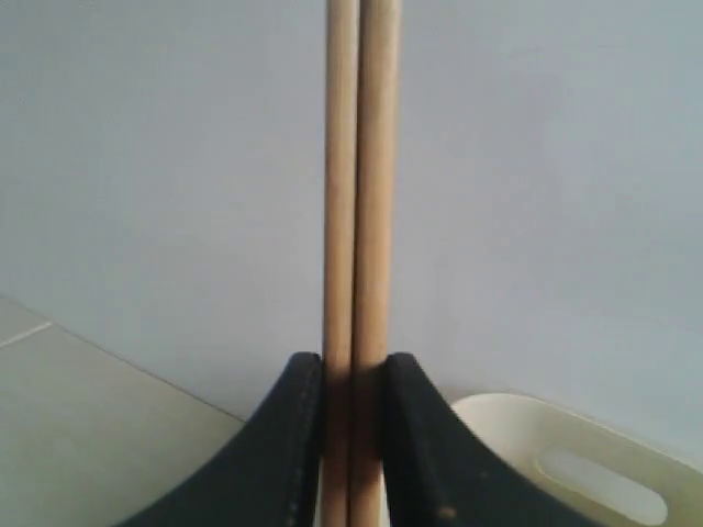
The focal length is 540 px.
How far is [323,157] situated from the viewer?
0.383 metres

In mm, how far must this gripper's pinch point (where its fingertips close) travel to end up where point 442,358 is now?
278

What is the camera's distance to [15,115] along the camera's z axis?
548 millimetres

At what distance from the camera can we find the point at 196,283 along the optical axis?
49.2 cm

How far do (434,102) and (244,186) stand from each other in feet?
0.566

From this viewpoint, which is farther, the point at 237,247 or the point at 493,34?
the point at 237,247

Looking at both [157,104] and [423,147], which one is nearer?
[423,147]

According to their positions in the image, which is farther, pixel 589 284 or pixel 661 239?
pixel 589 284

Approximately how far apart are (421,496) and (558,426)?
1.071 feet

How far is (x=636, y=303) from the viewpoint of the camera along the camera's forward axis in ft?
1.001

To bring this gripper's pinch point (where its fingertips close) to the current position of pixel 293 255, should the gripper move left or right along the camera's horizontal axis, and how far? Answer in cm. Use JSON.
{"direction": "left", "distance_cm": 4.5}

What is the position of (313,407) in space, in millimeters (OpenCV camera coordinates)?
(-6, 28, 93)

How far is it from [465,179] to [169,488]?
1.131ft

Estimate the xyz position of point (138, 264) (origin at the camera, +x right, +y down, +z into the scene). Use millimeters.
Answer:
(-202, 20, 522)

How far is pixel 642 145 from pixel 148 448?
1.482 feet

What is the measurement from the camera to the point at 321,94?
14.52 inches

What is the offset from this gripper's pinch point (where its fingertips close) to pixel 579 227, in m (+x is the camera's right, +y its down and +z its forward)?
(0.129, -0.042, 0.188)

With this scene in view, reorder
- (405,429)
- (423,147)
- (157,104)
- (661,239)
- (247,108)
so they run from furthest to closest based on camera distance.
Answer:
(157,104)
(247,108)
(423,147)
(661,239)
(405,429)

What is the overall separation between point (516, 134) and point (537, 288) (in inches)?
3.73

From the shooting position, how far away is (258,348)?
18.92 inches

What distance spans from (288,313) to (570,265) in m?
0.227

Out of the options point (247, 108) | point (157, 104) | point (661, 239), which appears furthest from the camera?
point (157, 104)

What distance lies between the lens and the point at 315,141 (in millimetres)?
382

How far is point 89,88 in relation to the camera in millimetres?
483

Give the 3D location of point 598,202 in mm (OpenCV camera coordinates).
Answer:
(136, -22, 298)

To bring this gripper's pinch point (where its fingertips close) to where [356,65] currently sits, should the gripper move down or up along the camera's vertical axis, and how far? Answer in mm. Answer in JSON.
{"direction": "up", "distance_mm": 65}

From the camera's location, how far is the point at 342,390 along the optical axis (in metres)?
0.108
